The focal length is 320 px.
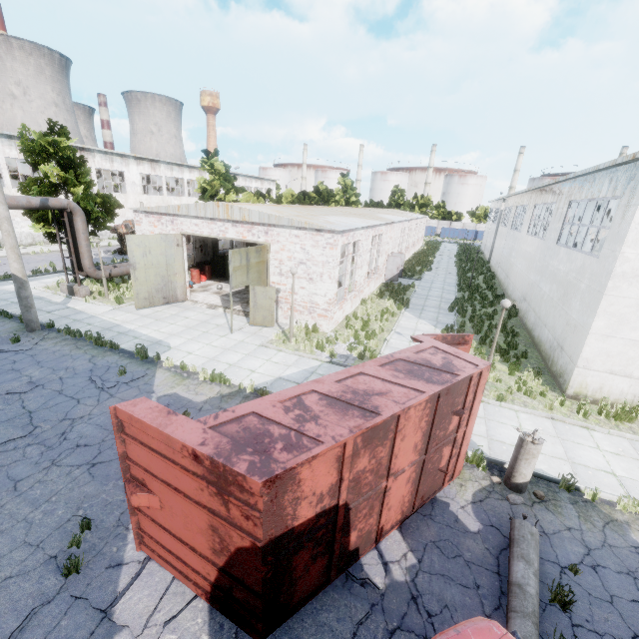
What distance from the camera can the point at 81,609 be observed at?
494 centimetres

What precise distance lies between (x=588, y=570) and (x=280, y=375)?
9.11 metres

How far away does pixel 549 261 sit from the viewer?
1661cm

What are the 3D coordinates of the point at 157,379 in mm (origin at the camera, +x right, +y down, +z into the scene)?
(-5606, 2087, 11039)

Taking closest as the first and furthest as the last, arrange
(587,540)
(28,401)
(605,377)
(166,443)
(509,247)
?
(166,443)
(587,540)
(28,401)
(605,377)
(509,247)

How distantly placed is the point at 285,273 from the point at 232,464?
506 inches

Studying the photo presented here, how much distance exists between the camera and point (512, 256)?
1043 inches

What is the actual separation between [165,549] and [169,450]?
88.5 inches

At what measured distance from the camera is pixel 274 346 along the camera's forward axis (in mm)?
13852

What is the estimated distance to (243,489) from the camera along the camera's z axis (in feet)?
12.5

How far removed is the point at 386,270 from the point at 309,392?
23.7m

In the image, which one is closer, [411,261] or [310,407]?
[310,407]

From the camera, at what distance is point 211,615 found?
195 inches

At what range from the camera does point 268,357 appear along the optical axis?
43.0 ft

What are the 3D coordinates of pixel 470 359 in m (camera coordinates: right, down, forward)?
(3.28, 0.88, 6.92)

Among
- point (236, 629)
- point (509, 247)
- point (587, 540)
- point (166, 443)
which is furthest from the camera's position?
point (509, 247)

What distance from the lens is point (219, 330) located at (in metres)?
15.4

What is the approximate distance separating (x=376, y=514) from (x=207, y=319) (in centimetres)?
1326

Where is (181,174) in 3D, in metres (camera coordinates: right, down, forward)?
(-20.37, -21.40, 47.06)

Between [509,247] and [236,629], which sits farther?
[509,247]

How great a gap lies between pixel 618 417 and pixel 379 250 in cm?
1714

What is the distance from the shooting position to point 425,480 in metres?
6.74

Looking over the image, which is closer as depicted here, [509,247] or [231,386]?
[231,386]
